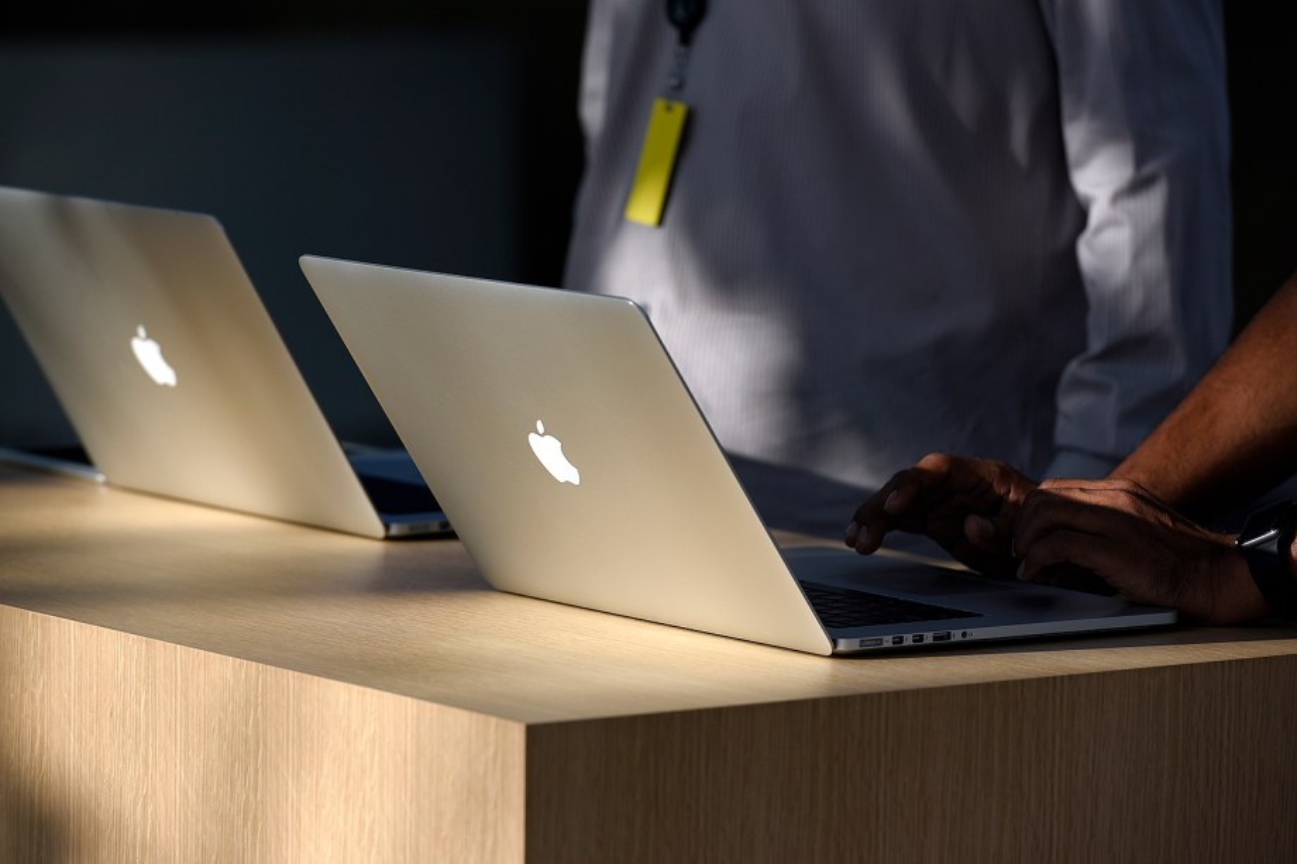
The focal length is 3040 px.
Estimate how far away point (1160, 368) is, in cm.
246.9
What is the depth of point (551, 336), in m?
1.706
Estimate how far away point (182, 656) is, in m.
1.731
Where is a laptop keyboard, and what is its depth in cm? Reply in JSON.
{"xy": [873, 608], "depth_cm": 183.2}
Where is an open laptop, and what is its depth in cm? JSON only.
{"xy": [633, 475], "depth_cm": 173.7}
